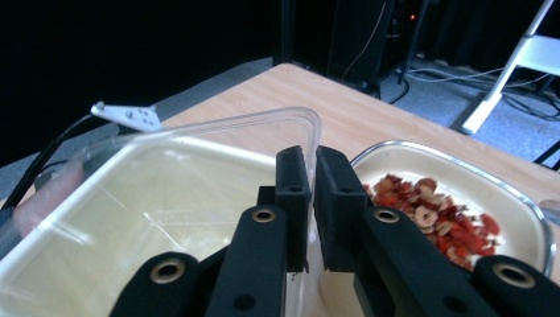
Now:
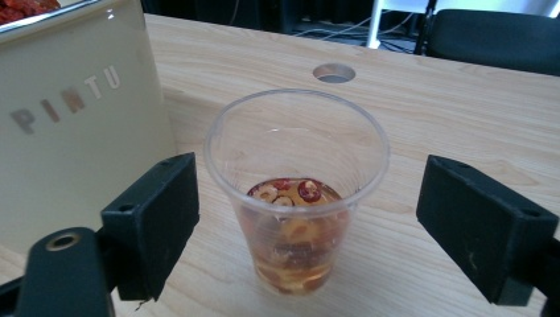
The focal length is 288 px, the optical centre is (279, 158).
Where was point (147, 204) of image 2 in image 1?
on the gripper
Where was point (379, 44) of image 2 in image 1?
[500, 97]
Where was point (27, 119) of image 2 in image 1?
out of view
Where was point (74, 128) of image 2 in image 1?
out of view
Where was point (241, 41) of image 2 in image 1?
[450, 147]
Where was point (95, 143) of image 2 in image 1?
out of view
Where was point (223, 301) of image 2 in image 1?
out of view
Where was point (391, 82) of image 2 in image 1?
out of view
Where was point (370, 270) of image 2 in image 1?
out of view
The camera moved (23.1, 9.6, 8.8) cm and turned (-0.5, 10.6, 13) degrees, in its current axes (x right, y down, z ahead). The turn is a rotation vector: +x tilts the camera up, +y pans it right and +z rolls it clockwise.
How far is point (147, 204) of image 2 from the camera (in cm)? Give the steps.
Match in image 1: it moves with the camera, so can't triangulate
Depth ≈ 6.5 cm
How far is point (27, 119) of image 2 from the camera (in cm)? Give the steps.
Match in image 1: out of view, so can't triangulate
Depth ≈ 12.3 cm
